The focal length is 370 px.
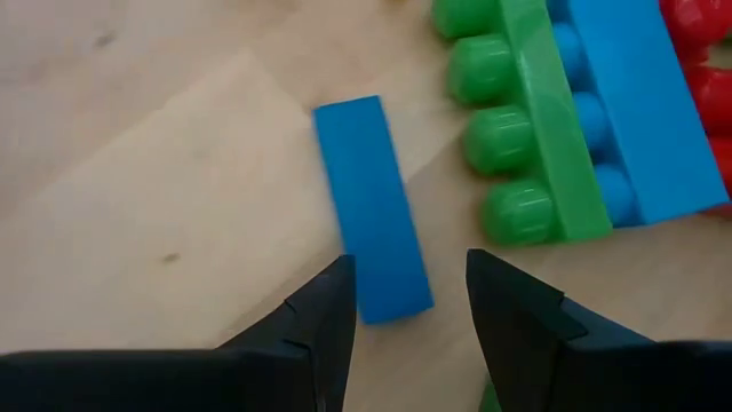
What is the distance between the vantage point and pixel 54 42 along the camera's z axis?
15.9 centimetres

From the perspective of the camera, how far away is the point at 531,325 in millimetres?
67

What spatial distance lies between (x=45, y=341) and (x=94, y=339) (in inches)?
0.71

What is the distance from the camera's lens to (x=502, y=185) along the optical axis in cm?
14.9

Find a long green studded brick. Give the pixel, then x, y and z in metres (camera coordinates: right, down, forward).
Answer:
(526, 127), at (0.062, -0.032, 0.144)

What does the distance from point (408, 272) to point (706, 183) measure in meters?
0.126

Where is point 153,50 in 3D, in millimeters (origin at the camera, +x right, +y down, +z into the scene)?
(-95, -71, 163)

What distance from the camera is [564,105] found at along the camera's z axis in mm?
146

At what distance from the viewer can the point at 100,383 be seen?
37 mm

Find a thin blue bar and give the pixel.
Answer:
[372, 234]

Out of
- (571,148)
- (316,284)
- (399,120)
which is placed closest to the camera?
(316,284)

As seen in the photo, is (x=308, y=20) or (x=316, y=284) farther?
(x=308, y=20)

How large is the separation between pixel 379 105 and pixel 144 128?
0.332 feet

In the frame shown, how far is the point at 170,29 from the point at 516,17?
15.0 cm

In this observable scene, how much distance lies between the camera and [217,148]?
0.527ft

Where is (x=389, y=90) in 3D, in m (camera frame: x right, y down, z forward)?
(0.009, -0.055, 0.172)

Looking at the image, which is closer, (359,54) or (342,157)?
(342,157)

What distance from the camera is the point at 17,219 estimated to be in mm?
149

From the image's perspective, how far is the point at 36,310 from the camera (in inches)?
5.71
